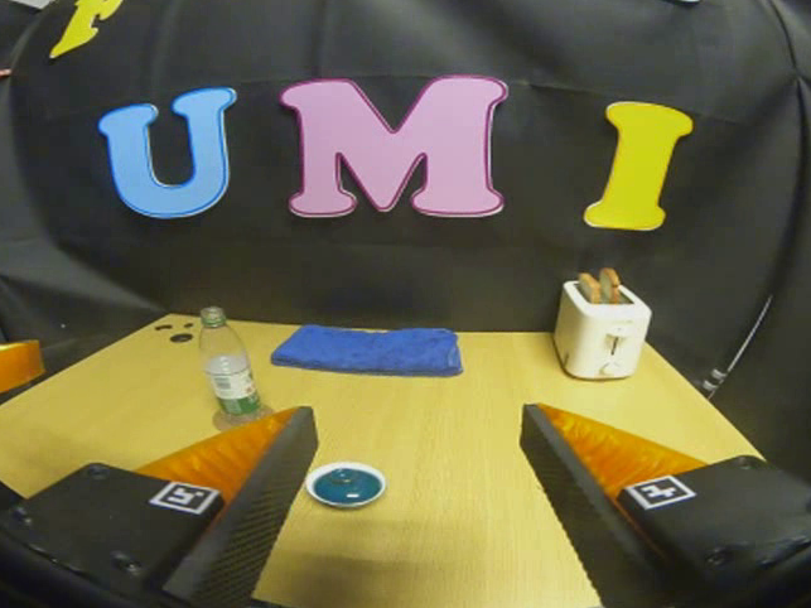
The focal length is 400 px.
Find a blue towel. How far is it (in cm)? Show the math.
Pixel: (415, 353)
Endpoints: (278, 348), (458, 353)
Size in pixels = √((458 − 278)² + (353 − 348)²) = 180 px
Actual size ≈ 35.4 cm
Depth = focal length × actual size ÷ size in pixels = 400 × 35.4 ÷ 180 = 78.7 cm
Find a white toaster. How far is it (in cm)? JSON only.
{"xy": [599, 334], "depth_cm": 59.8}
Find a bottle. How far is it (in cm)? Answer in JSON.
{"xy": [225, 356], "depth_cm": 46.4}
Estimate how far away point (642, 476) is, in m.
0.083
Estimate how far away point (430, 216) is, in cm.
73.8
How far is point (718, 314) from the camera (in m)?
0.756
